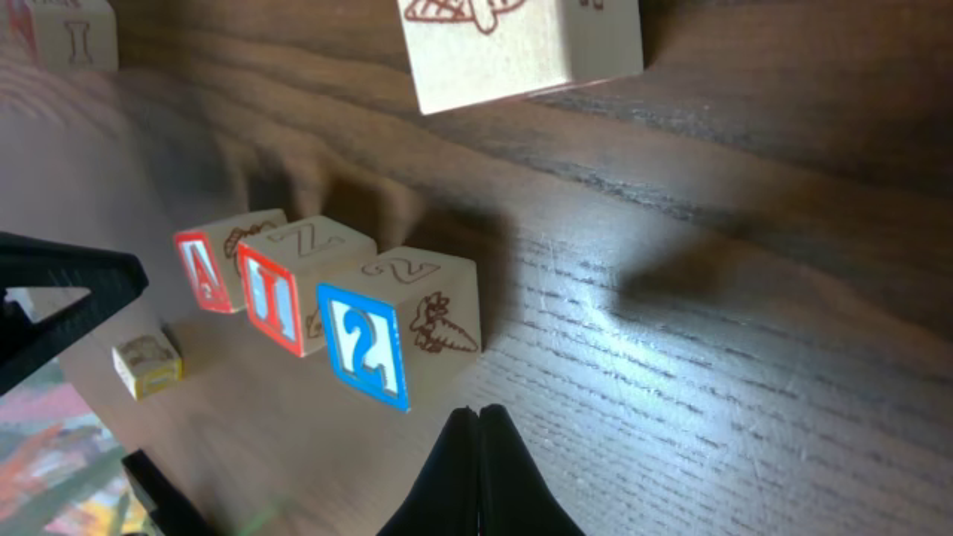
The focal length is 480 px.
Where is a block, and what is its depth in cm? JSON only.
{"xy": [402, 304], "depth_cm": 10.6}
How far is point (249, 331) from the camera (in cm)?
23.6
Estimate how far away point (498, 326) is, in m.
0.13
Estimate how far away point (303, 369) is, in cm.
21.4
